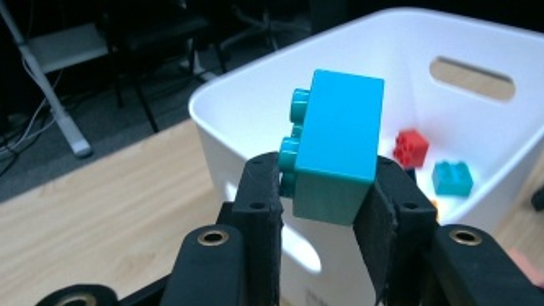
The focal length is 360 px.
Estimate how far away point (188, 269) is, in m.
0.066
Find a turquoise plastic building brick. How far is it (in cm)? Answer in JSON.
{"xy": [335, 148], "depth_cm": 9.6}
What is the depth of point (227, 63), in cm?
223.8
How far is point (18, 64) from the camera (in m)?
1.731
